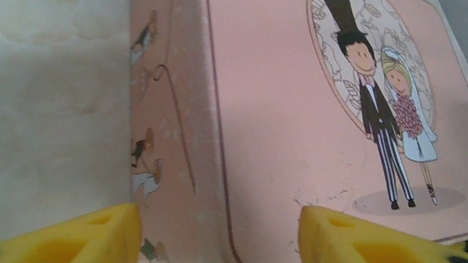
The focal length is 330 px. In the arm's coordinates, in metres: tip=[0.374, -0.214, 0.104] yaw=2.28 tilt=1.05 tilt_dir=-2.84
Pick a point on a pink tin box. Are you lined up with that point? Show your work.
Pink tin box: pixel (296, 81)
Spot straight below the gripper: (206, 223)
Error right in the image ≈ 0.039 m
Error up in the image ≈ 0.060 m
Image right, in the arm's axes = (cos(yaw), sin(yaw)) = (cos(2.28), sin(2.28)) = (-0.651, 0.759)
Image up, in the arm's axes = (-sin(yaw), cos(yaw)) = (-0.759, -0.651)
Move = error right × image right + error up × image up = 0.039 × (-0.651, 0.759) + 0.060 × (-0.759, -0.651) = (-0.071, -0.009) m
Goal = tip + move = (0.374, -0.214) + (-0.071, -0.009) = (0.303, -0.223) m
Distance to move = √((-0.071)² + (-0.009)²) = 0.072 m
Lined up (within 0.02 m)? 0.072 ≥ 0.02, so no
